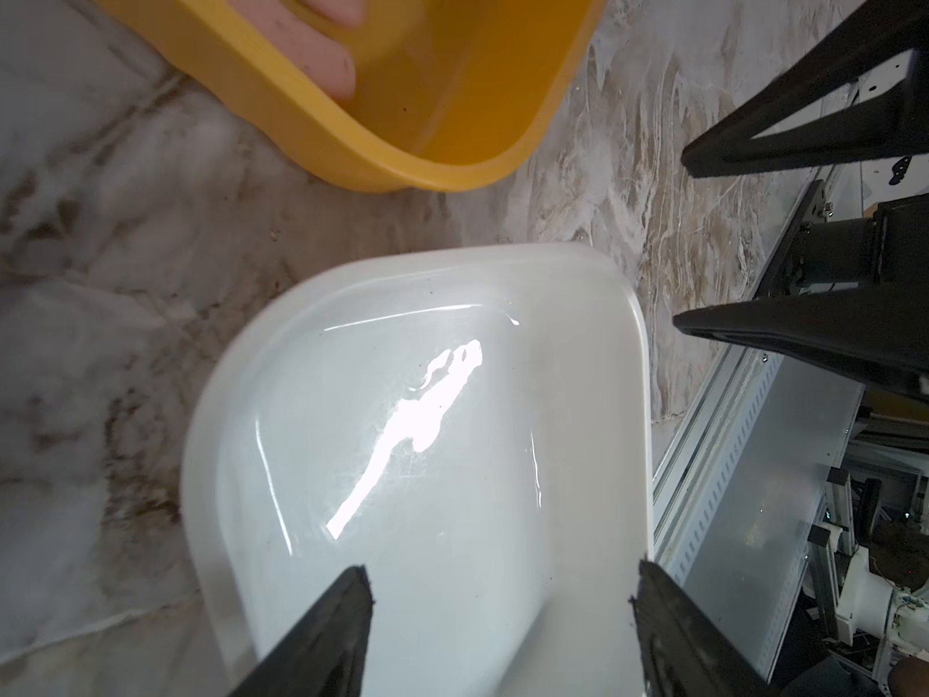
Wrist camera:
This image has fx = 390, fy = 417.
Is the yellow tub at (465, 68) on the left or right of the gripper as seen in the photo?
Left
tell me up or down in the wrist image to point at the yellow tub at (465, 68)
Up
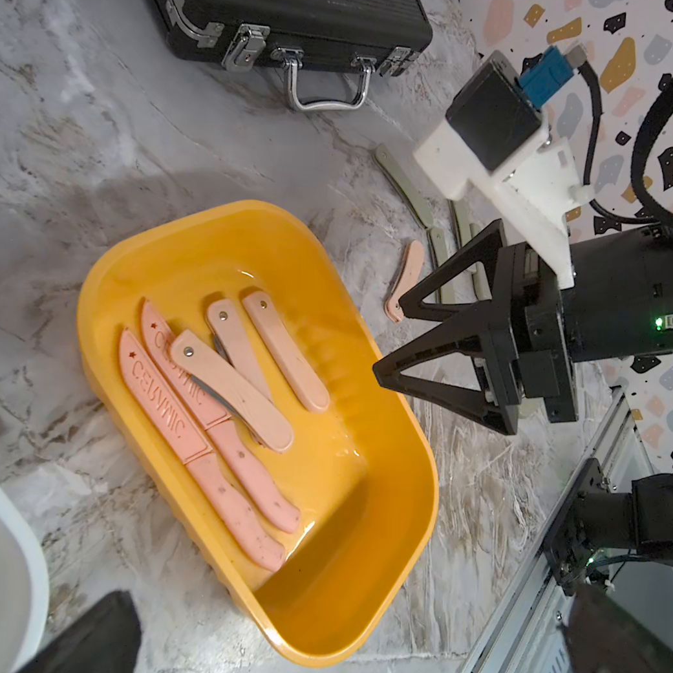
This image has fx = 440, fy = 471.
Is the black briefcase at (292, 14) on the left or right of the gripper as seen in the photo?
Left
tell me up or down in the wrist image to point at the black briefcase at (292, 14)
Up
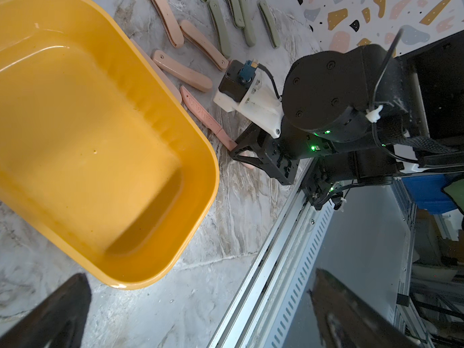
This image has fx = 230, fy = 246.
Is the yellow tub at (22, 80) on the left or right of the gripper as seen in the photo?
Left
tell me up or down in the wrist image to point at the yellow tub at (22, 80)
Up
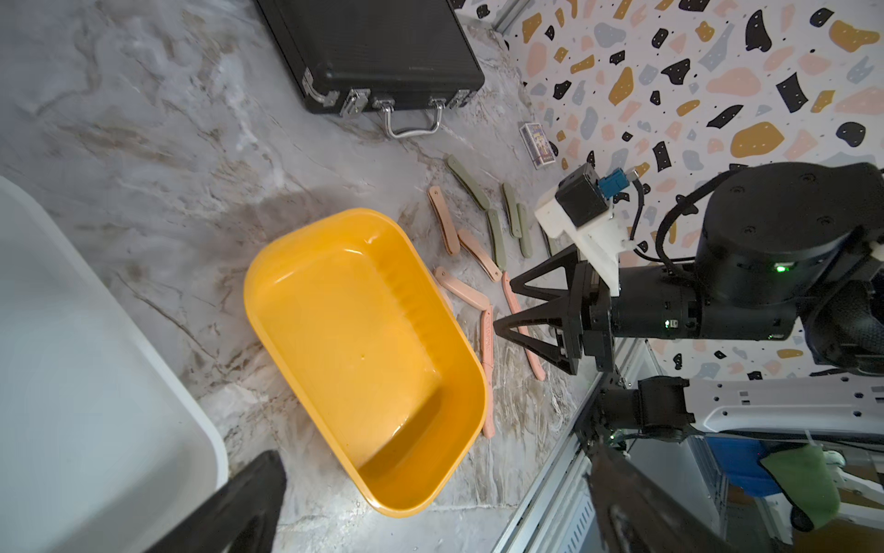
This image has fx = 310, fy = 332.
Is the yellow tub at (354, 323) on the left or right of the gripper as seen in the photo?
Left
